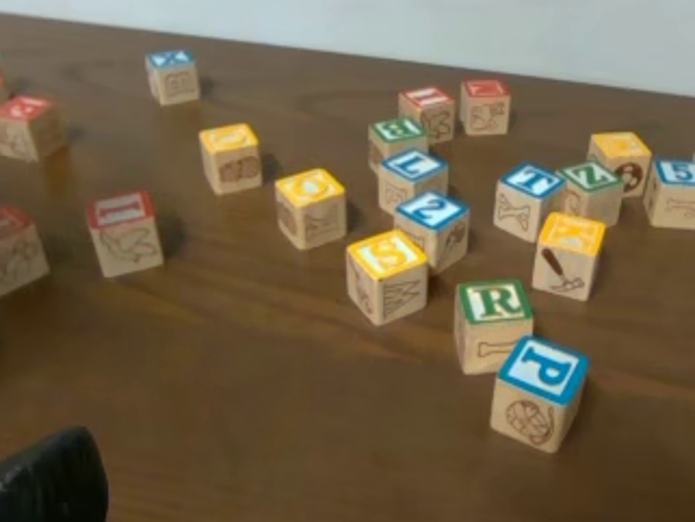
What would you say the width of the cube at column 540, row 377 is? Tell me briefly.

Something like 3.2 centimetres.

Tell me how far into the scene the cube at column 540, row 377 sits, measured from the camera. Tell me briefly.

Somewhere near 27.7 centimetres.

